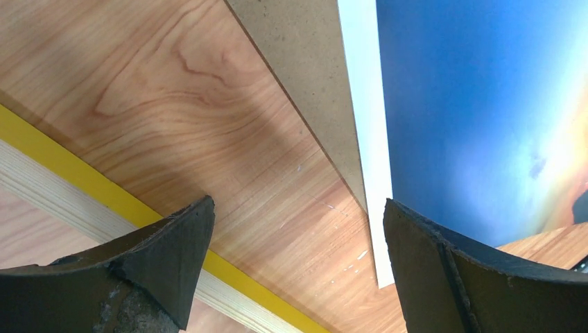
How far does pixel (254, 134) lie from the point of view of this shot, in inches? I'd say 5.8 in.
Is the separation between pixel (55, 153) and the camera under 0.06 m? no
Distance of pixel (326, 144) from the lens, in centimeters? 15.8 cm from the camera.
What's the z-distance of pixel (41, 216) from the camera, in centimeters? 13.0 cm, roughly.
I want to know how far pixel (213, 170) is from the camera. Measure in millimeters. Its depth is about 147 mm.
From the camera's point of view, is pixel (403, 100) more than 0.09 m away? yes
